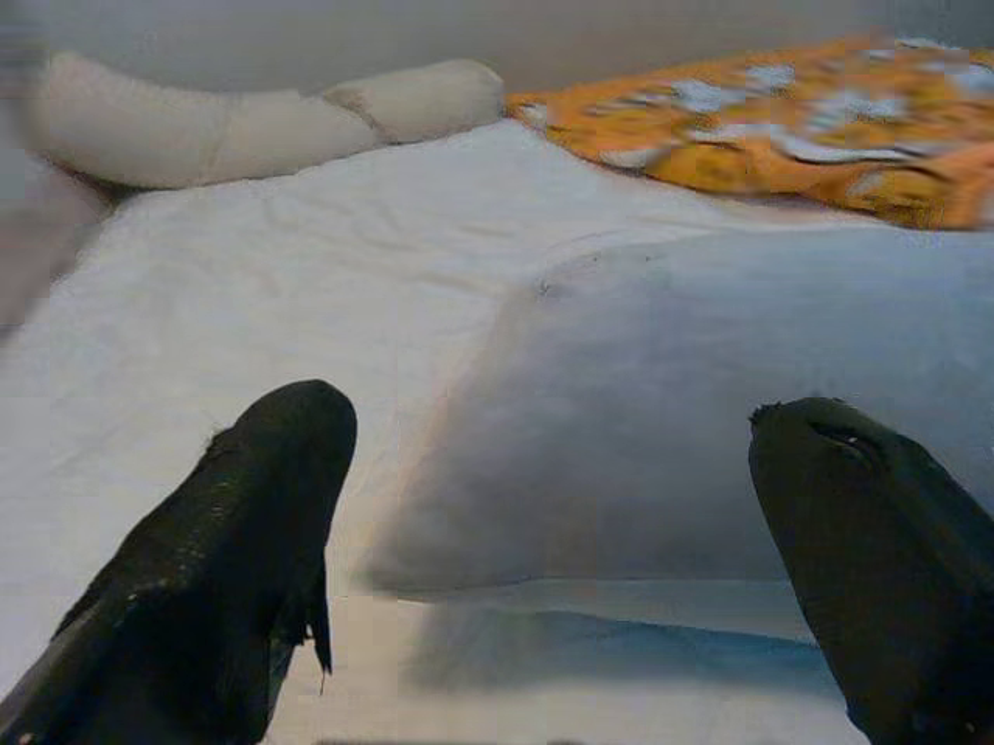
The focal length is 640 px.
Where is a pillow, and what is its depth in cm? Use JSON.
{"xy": [578, 480], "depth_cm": 23.9}
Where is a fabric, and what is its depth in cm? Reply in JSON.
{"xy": [867, 124], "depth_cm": 89.0}
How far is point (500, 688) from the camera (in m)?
0.302
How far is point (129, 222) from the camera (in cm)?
94.4
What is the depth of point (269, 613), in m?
0.071
